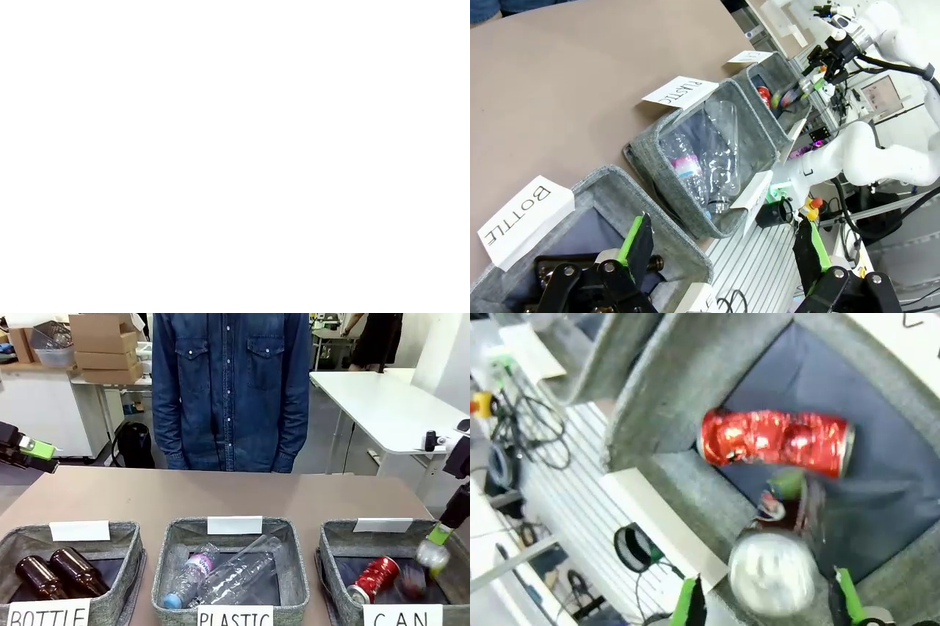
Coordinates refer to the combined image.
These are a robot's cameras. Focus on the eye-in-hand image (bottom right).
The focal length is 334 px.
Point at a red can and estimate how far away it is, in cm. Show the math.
Pixel: (776, 441)
Endpoints: (774, 463), (779, 412)
Span in pixels = sqrt((779 - 774)**2 + (463 - 412)**2) = 51 px
Physical span ~ 4.1 cm
Depth = focal length * physical span / span in pixels = 334 * 4.1 / 51 = 26.9 cm
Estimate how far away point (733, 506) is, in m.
0.33
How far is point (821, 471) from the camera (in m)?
0.25
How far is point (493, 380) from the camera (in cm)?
58.3
